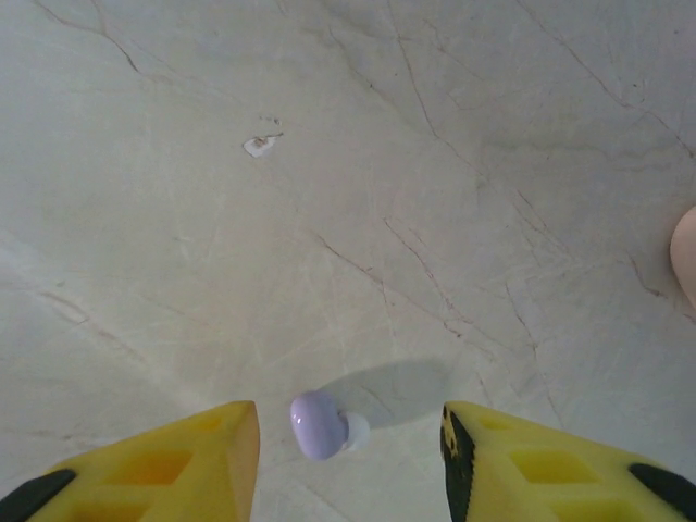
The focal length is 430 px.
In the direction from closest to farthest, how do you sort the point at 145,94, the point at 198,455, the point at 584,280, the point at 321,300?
the point at 198,455
the point at 145,94
the point at 321,300
the point at 584,280

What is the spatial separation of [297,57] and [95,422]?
122 mm

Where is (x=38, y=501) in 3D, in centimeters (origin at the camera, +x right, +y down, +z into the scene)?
(-4.0, 3.2, 5.6)

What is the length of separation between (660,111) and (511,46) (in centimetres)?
6.5

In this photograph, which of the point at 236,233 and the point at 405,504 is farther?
the point at 405,504

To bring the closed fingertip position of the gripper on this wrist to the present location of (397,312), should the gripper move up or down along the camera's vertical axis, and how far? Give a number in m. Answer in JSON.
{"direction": "up", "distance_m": 0.018}

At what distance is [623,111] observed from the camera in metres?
0.151

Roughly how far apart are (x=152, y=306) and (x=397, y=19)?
0.112 metres

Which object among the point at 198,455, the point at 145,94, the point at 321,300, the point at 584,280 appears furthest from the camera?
the point at 584,280

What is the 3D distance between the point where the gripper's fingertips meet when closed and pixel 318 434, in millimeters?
42

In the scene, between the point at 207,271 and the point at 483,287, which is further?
the point at 483,287

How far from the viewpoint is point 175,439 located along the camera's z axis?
72 millimetres

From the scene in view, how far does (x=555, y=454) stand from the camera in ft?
0.227

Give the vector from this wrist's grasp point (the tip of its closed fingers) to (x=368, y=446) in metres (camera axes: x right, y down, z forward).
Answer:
(0.007, 0.029, 0.055)

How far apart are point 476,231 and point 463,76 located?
0.163 ft

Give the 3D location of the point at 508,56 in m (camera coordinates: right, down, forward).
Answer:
(0.054, -0.067, 0.137)

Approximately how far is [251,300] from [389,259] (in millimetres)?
45

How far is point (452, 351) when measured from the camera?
14.9 centimetres

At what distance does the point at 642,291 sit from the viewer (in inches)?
6.50

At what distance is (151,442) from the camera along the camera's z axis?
0.071 m

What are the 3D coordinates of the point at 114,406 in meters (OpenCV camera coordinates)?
(-0.067, 0.042, 0.125)

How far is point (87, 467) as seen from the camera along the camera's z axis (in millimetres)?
64

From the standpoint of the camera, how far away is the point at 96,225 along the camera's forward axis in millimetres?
117

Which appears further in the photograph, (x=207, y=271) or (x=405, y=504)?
(x=405, y=504)

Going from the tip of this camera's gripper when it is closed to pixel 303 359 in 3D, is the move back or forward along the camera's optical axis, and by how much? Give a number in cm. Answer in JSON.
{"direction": "forward", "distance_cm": 4.4}

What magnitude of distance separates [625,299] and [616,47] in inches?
3.61

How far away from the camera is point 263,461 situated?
0.455ft
